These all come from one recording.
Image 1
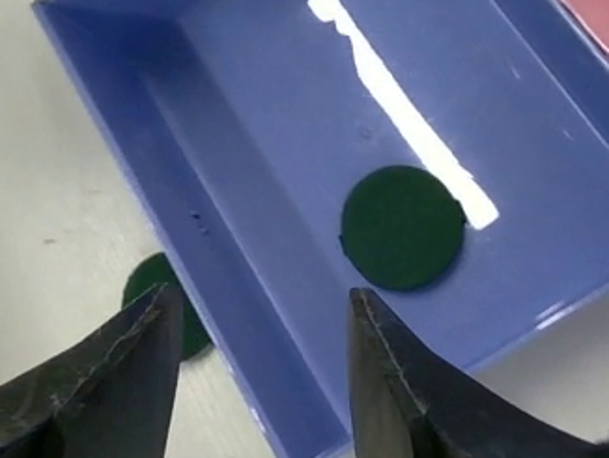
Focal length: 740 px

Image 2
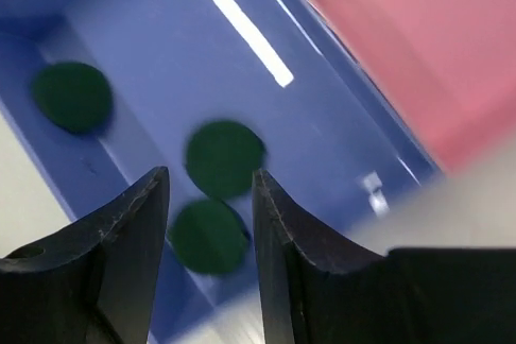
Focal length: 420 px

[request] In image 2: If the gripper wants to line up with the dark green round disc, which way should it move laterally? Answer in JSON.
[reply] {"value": "left"}
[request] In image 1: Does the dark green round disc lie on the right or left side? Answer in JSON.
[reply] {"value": "right"}
